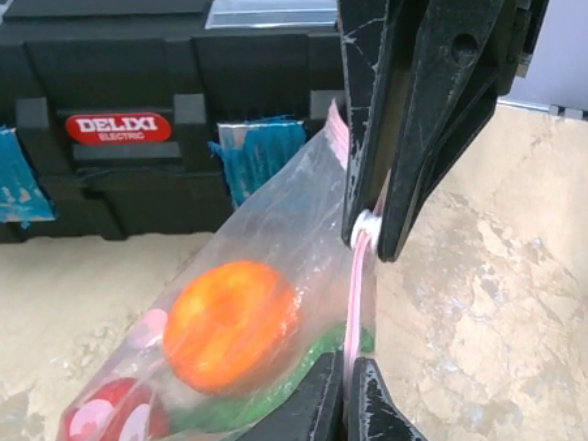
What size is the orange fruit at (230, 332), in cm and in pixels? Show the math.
Physical size ≈ 7.6 cm
Edges: (230, 262), (230, 393)
Size in pixels = 393 - 262 = 131 px
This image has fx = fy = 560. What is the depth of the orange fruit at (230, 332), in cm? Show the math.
Distance from the camera = focal length * physical size / size in pixels = 560 * 7.6 / 131 = 32.5 cm
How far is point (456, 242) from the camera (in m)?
0.54
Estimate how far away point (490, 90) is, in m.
0.21
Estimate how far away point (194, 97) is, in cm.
41.1
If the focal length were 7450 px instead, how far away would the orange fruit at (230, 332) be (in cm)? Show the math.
Distance from the camera = focal length * physical size / size in pixels = 7450 * 7.6 / 131 = 432.2 cm
